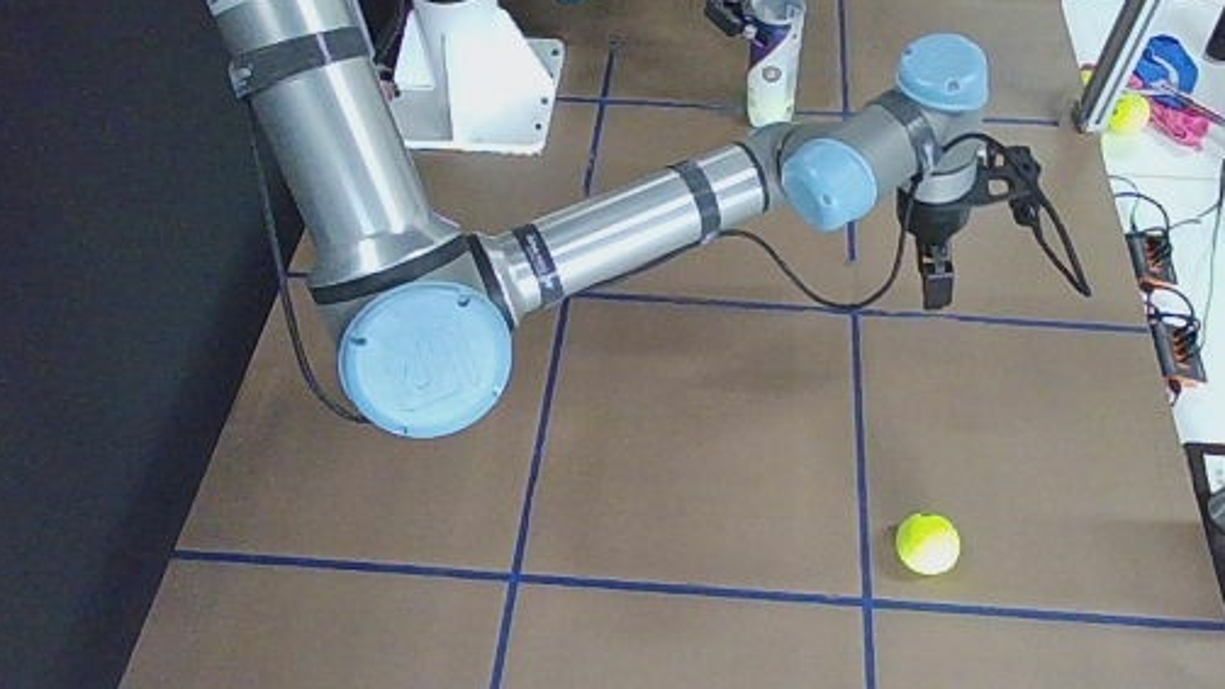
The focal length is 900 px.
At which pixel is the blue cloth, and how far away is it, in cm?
(1165, 59), 168.7 cm
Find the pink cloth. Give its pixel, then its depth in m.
(1187, 125), 1.574 m
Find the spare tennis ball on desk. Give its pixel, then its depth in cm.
(1131, 115), 155.0 cm
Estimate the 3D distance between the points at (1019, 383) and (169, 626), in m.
1.05
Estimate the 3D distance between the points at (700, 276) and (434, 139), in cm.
49.1
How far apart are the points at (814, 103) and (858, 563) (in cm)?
77.9
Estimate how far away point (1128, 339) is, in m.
1.21
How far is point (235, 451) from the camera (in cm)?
111.4
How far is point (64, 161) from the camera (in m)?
0.92
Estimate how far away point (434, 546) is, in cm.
104.4
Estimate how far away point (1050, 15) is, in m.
1.62
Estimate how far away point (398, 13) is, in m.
1.38
